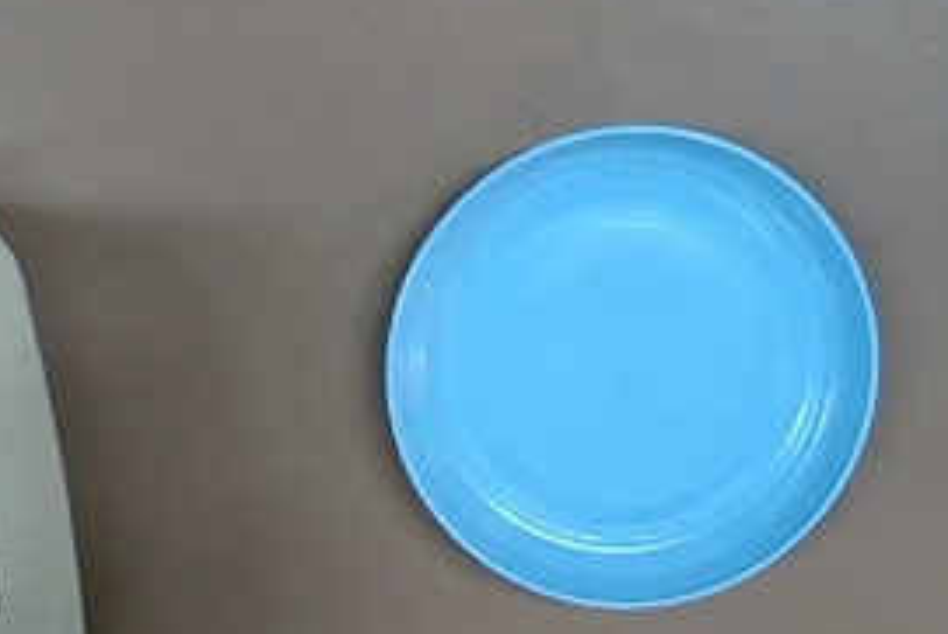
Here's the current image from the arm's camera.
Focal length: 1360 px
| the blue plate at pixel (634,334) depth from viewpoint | 560 millimeters |
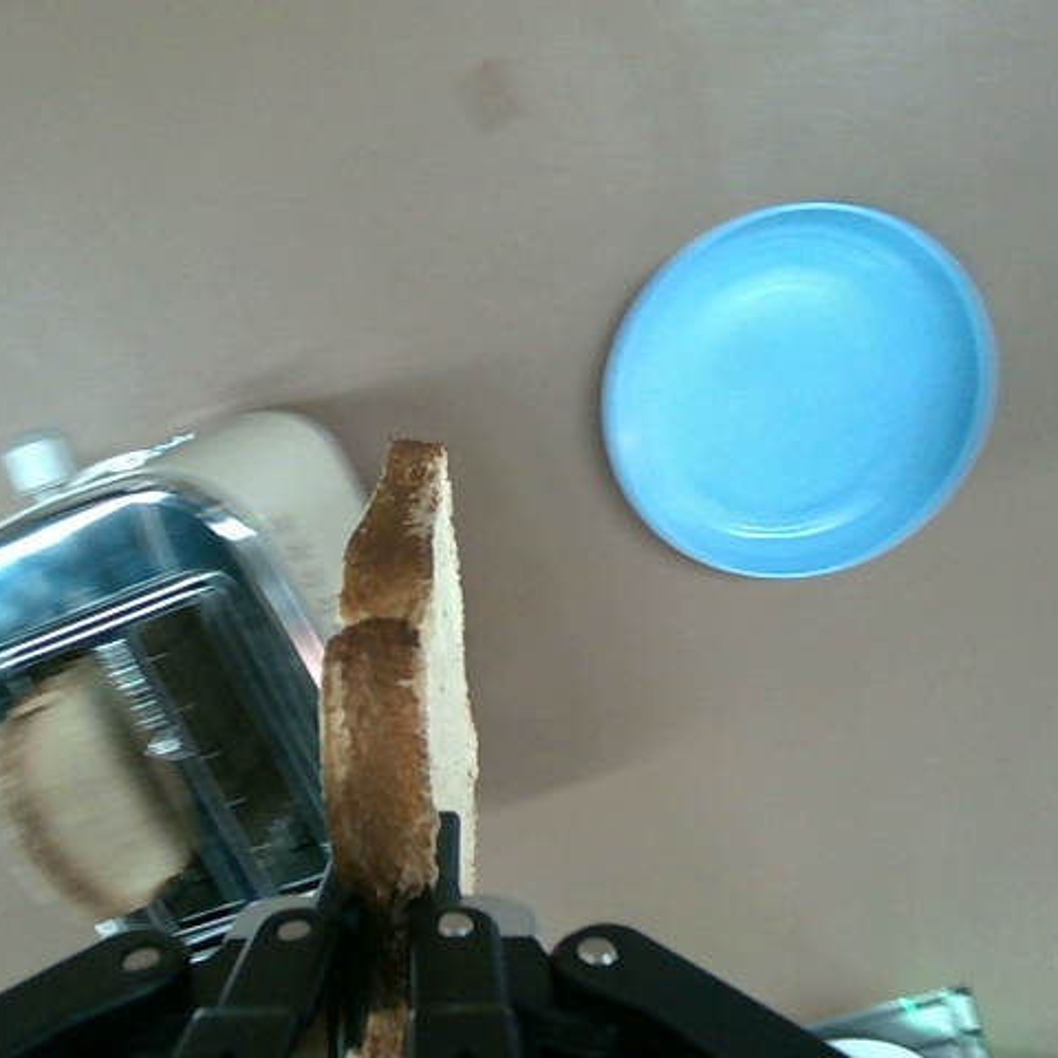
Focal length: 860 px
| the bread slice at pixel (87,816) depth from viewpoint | 331 millimeters |
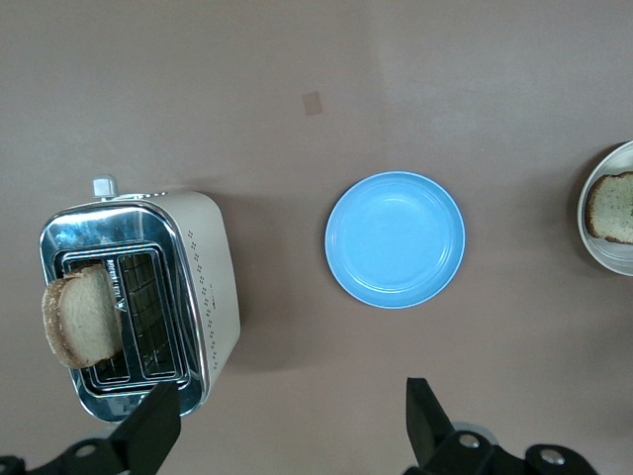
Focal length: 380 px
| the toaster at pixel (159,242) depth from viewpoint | 386 millimeters |
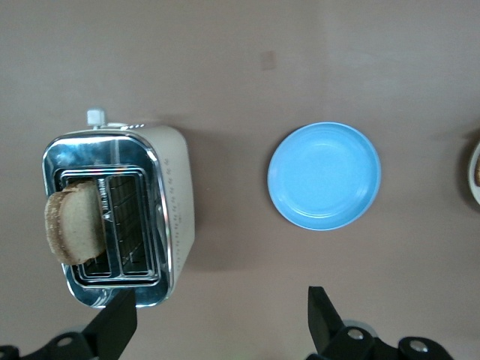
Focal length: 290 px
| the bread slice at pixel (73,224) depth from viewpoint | 345 millimeters |
